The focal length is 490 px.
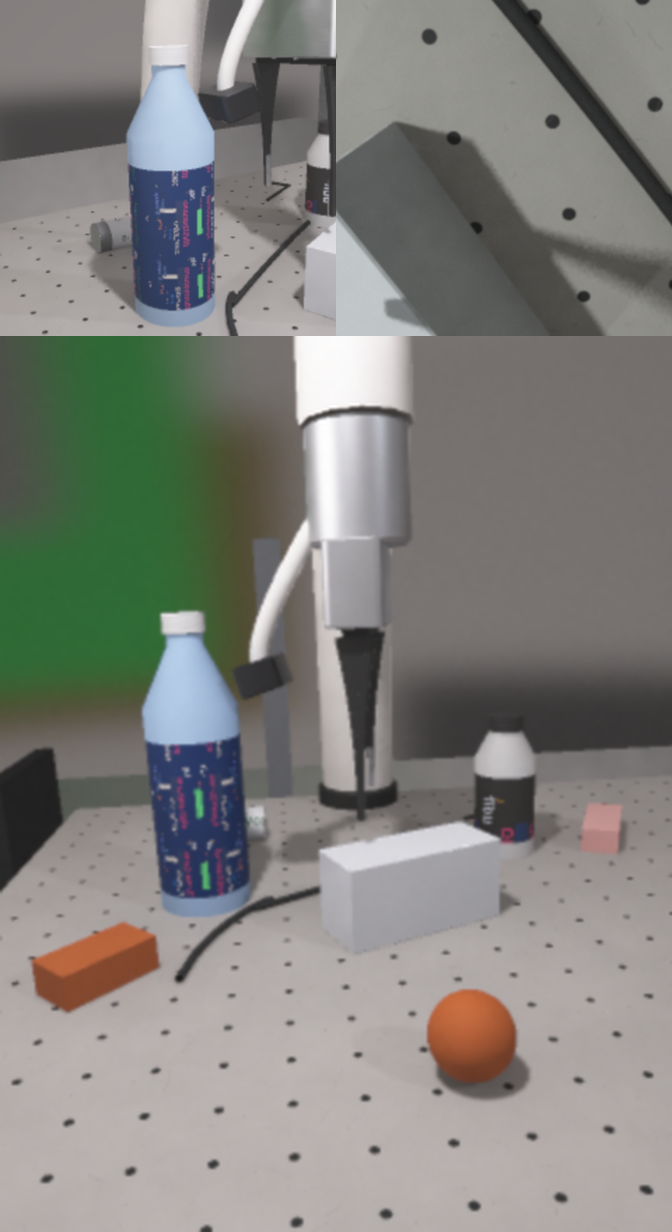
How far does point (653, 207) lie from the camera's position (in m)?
0.167

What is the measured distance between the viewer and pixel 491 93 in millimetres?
161

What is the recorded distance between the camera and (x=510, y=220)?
0.575ft

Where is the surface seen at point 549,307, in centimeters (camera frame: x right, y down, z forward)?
(1.7, 5.3, 18.5)

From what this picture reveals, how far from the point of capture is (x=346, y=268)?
11.9 centimetres

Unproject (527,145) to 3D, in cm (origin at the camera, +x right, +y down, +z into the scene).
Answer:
(0.8, -0.8, 16.5)

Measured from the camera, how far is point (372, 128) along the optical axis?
0.557ft

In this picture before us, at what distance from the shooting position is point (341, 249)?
4.64 inches

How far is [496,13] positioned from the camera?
153 millimetres

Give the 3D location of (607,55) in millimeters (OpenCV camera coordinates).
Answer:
(33, -36, 153)

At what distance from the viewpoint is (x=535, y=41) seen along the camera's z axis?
148 millimetres

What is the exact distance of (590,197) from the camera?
0.554ft
